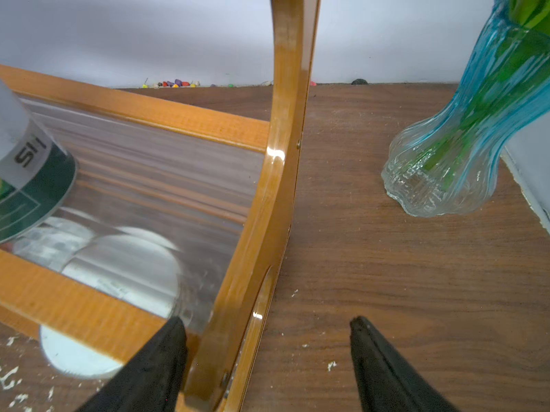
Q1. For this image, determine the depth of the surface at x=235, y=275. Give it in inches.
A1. I'd estimate 3.8 in.

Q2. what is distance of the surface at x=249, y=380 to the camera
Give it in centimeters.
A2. The camera is 22.3 cm from the surface at x=249, y=380.

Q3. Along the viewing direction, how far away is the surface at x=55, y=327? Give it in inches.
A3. About 3.6 in from the camera.

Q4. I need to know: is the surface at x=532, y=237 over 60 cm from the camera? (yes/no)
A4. No

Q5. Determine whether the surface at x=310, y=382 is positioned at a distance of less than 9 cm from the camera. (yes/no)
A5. No

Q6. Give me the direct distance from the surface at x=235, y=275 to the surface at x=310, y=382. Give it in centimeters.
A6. Straight line: 18.8 cm.

